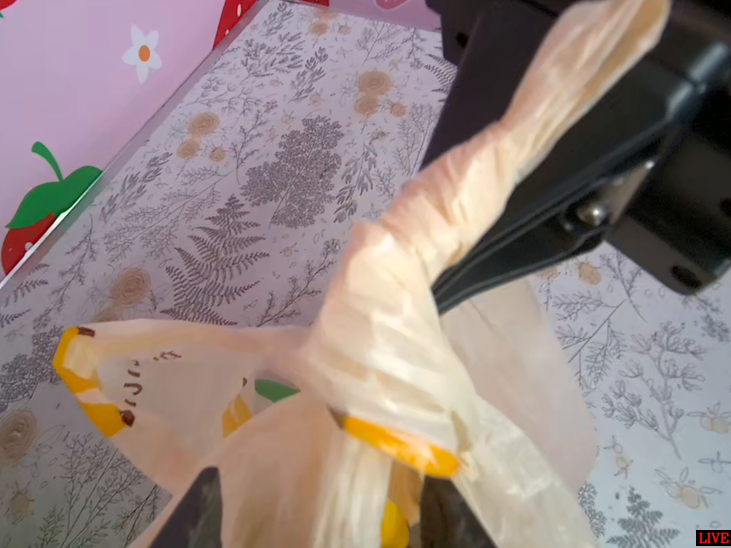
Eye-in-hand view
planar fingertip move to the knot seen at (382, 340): 1.0 cm to the right, 4.0 cm up.
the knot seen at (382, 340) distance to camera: 7.3 cm.
